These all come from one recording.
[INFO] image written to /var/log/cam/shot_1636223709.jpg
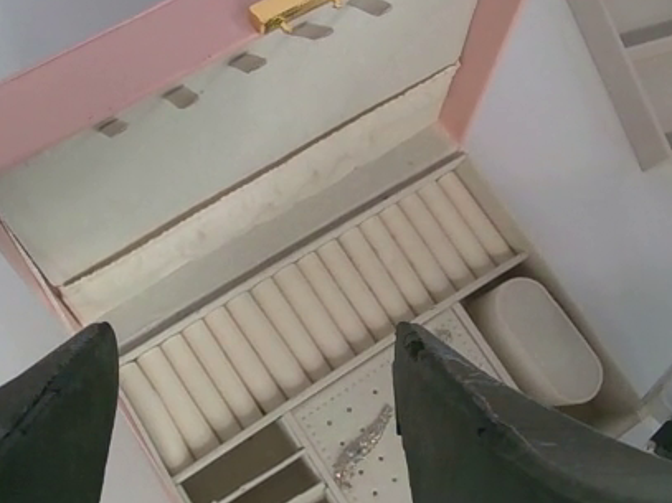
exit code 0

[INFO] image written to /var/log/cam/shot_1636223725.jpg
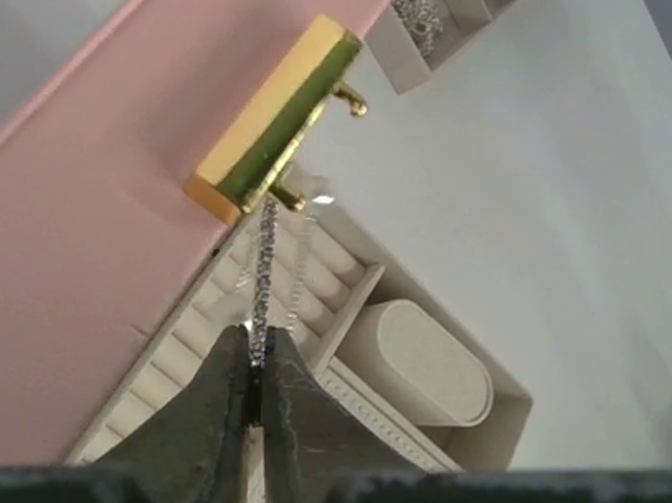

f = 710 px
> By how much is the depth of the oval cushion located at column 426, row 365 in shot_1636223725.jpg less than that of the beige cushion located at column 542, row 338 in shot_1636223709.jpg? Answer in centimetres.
5.4 centimeters
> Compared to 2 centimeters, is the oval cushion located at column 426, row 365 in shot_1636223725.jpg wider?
Yes
